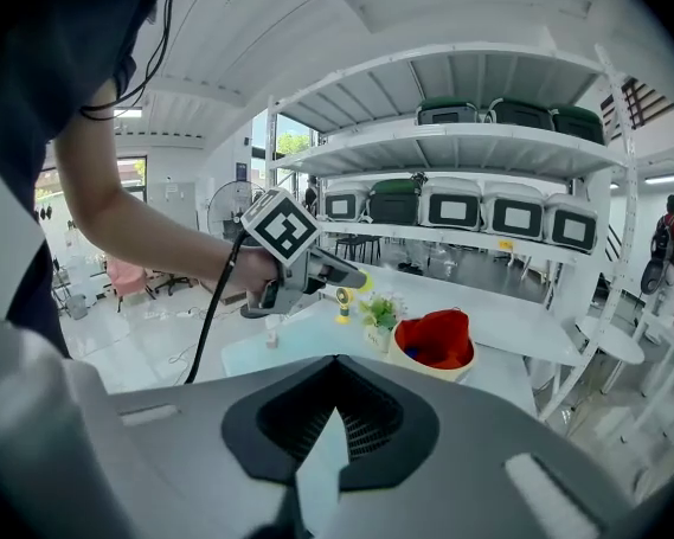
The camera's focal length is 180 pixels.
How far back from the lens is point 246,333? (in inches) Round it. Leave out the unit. 65
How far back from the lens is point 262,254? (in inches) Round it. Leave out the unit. 9
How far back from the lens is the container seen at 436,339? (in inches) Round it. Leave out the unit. 14
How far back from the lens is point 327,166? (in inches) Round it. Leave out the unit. 49
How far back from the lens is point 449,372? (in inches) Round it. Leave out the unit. 10
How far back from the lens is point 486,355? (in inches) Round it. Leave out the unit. 19
